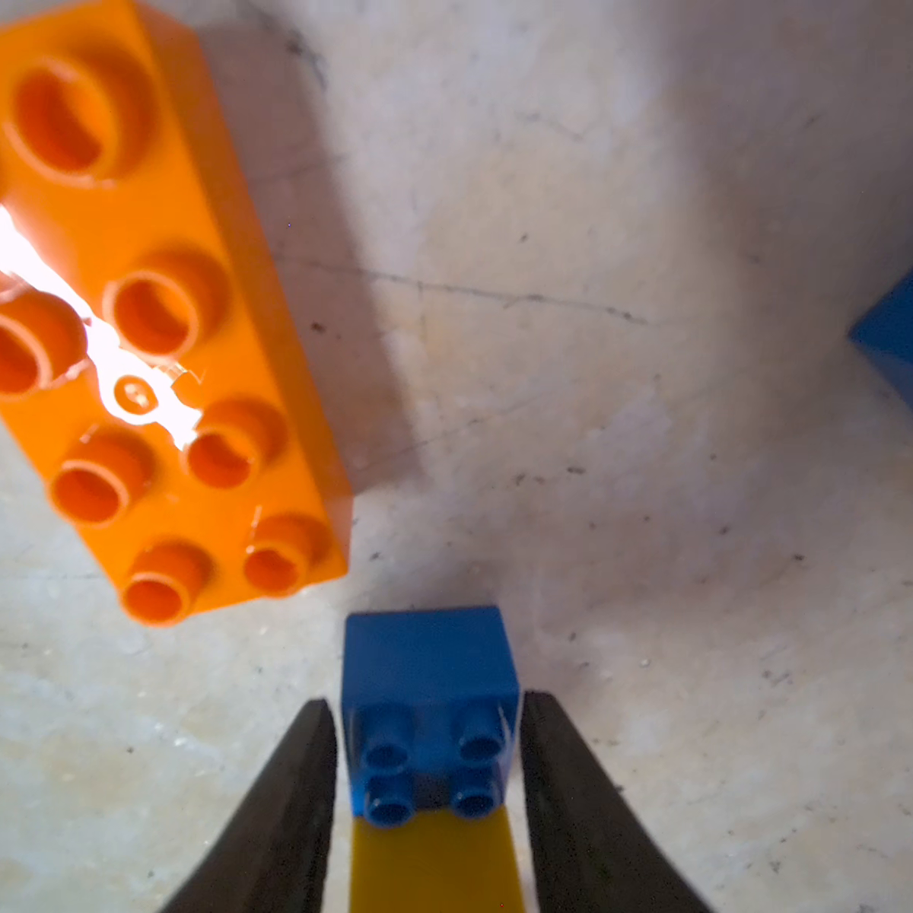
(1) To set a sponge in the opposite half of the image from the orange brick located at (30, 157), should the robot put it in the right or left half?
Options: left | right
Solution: right
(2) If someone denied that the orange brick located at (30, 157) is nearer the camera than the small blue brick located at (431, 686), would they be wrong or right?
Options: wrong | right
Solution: wrong
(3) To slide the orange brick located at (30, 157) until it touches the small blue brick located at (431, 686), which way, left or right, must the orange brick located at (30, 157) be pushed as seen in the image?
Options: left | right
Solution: right
